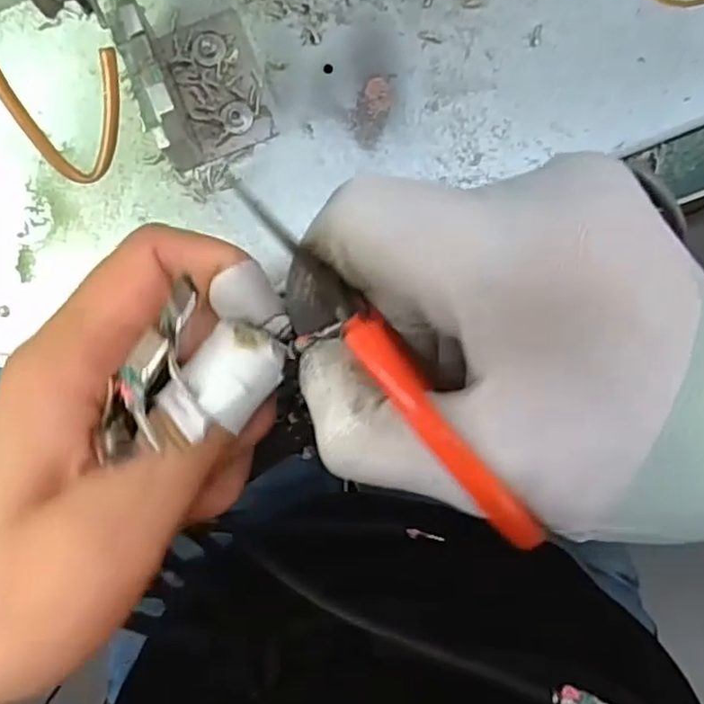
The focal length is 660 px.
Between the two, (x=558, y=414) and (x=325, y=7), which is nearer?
(x=558, y=414)

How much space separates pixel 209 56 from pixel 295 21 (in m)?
0.035

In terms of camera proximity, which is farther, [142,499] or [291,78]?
[291,78]

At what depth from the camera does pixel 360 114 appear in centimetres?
24.9

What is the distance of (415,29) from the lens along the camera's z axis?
24.8cm

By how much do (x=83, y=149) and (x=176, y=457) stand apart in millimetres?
152

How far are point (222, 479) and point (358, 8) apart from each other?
7.17 inches

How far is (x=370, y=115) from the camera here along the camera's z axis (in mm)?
249

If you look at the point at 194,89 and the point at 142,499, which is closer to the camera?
the point at 142,499

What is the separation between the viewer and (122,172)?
24.5 cm

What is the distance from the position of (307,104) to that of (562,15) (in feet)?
0.336

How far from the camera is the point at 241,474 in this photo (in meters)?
0.181

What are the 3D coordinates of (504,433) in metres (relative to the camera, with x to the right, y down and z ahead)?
(0.031, 0.017, 0.140)

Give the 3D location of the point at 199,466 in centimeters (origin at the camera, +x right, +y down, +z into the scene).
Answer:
(-3.5, 2.6, 15.3)

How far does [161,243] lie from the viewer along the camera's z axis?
161mm

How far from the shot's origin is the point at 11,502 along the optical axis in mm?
141

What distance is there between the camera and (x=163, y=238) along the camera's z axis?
0.532 ft

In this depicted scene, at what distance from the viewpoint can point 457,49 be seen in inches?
9.82

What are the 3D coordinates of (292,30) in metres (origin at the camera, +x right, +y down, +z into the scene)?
(-0.023, -0.122, 0.245)

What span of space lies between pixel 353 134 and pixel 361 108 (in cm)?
1.0

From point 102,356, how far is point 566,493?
10.7cm
